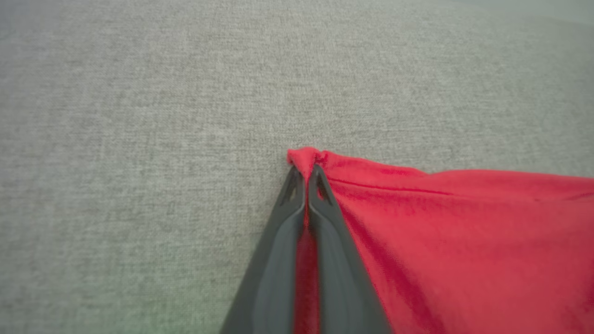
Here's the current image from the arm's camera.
(1) Nearer to camera: point (522, 90), or point (247, 150)?
Solution: Point (247, 150)
(2) What depth does the camera see point (467, 162) at (m)?
Solution: About 0.101m
(3) What's the range from the camera to point (516, 173) (m)?
Solution: About 0.103m
(4) How far away from the viewer does point (425, 69) sit (m)?
Solution: About 0.122m
(5) What distance is point (239, 43) from the camera at (m)?
Solution: About 0.116m
(6) From the camera's point of view, is point (415, 138) more than 0.048m away? Reply YES or NO.
Solution: YES
(7) What is the Euclidean distance between point (467, 162) and point (247, 150) (m)?
Solution: About 0.098m
(8) I need the actual distance from point (425, 69) to point (239, 43), not the on-screen one. (Unit: m)
Solution: About 0.100m
